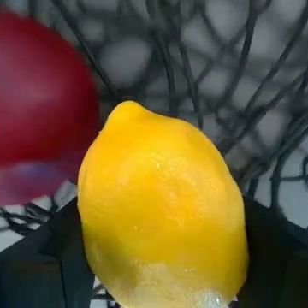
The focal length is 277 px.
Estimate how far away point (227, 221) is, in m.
0.068
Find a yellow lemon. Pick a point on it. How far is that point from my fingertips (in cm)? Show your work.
Where the fingertips would meet: at (156, 199), depth ~ 10.9 cm
Yellow lemon: at (154, 197), depth ~ 6.7 cm
Ahead = object depth - fingertip depth = 6.7 - 10.9 = -4.2 cm
Right of the fingertips ~ -0.5 cm
Down from the fingertips ~ -0.8 cm
Total distance = sqrt(ahead**2 + right**2 + down**2) = sqrt((-4.2)**2 + (-0.5)**2 + (-0.8)**2) = 4.3 cm
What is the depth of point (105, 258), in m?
0.074
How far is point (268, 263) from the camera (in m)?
0.062
